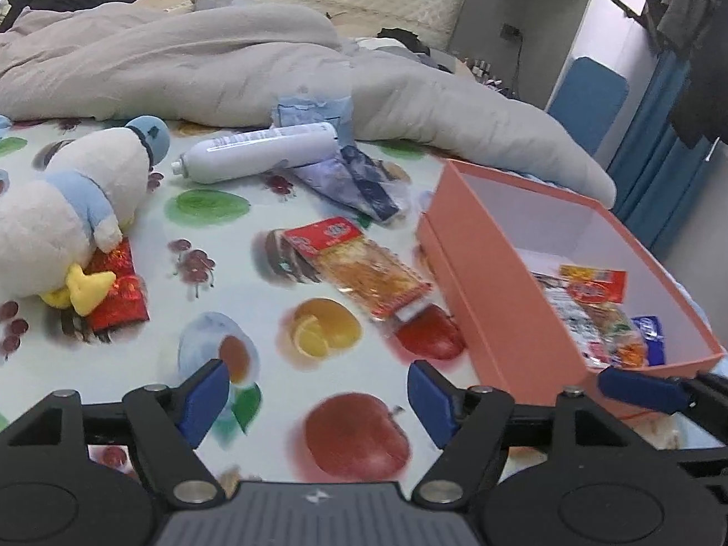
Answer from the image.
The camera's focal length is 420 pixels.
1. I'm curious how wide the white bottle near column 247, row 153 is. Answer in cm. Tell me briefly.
The white bottle near column 247, row 153 measures 6 cm across.
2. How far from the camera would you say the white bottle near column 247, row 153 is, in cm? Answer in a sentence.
Measured from the camera, the white bottle near column 247, row 153 is 52 cm away.
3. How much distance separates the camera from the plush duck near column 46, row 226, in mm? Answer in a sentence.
The z-distance from the camera to the plush duck near column 46, row 226 is 273 mm.
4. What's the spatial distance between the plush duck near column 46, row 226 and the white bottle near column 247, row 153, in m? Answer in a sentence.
Measured in 3D, the distance from the plush duck near column 46, row 226 to the white bottle near column 247, row 153 is 0.30 m.
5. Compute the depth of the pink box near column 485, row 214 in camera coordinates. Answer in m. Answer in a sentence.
In camera coordinates, the pink box near column 485, row 214 has a depth of 0.40 m.
